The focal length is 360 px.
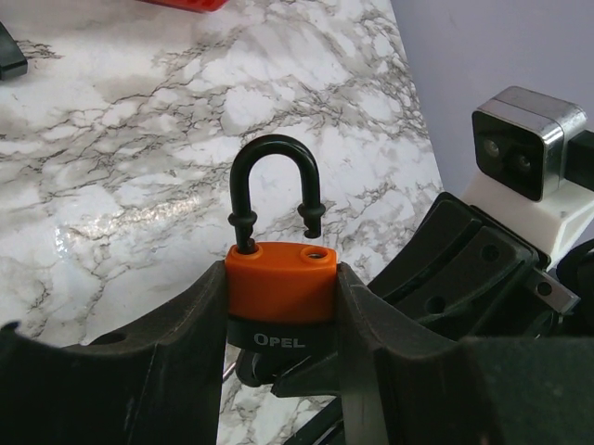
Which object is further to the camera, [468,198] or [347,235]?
[347,235]

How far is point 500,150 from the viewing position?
0.562 ft

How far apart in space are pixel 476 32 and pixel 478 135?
0.54m

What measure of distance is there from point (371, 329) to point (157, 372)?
0.150ft

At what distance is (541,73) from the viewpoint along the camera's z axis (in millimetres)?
547

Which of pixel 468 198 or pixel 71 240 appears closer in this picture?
pixel 468 198

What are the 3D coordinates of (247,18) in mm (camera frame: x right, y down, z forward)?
(-59, -236, 406)

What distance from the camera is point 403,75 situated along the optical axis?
62.4 centimetres

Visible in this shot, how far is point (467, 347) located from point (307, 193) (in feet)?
0.31

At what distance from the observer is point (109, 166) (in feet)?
0.93

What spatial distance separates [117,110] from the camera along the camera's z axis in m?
0.29

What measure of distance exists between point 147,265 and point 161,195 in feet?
0.20

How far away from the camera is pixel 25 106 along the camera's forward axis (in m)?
0.25

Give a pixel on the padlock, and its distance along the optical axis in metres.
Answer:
[280,278], 0.131 metres

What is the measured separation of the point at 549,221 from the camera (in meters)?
0.16

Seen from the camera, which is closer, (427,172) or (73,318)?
(73,318)

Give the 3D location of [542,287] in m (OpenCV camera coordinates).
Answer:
(0.106, 0.027, 0.157)

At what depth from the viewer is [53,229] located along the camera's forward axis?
0.25m
